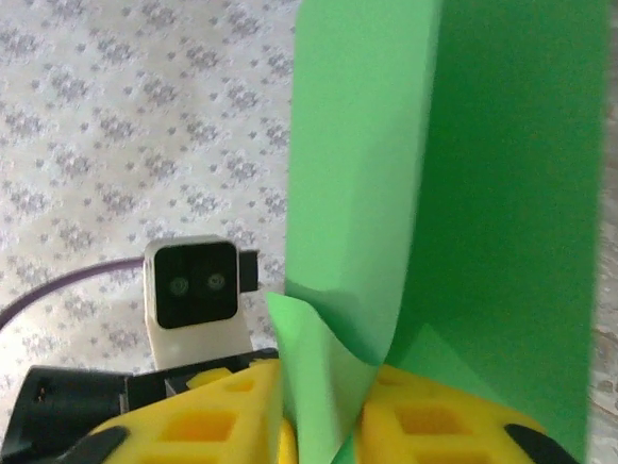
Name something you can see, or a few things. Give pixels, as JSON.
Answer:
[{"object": "paper", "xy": [502, 181]}]

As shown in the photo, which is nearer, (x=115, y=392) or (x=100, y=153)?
(x=115, y=392)

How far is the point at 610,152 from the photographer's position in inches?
8.73

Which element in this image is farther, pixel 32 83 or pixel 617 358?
pixel 32 83

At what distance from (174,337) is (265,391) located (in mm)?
137

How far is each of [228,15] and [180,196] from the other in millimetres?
296

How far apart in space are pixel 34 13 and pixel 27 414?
60.5 centimetres

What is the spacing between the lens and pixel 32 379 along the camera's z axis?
233 millimetres

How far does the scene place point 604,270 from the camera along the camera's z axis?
0.23 metres

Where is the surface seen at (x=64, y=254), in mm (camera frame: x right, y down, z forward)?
(-378, 35, 641)

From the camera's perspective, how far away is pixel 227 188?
0.69 metres

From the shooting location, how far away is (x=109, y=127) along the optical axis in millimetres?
635

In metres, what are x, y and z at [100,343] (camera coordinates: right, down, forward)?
(-0.333, 0.178, 0.666)

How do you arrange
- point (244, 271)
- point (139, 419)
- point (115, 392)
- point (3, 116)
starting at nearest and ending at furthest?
1. point (139, 419)
2. point (244, 271)
3. point (115, 392)
4. point (3, 116)

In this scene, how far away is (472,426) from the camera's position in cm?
6.5

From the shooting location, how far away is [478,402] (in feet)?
0.23

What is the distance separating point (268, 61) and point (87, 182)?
0.34 metres

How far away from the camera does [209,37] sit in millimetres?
644
